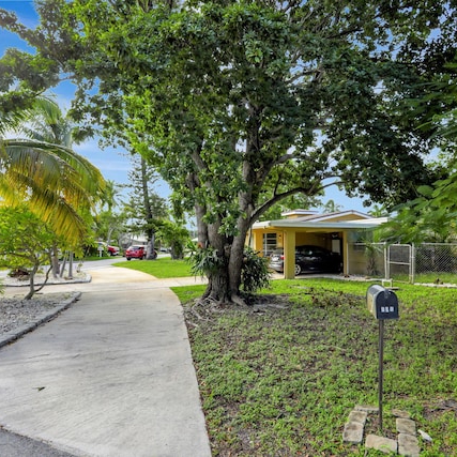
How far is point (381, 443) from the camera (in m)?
2.773
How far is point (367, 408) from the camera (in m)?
3.336
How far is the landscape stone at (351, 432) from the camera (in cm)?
292.9
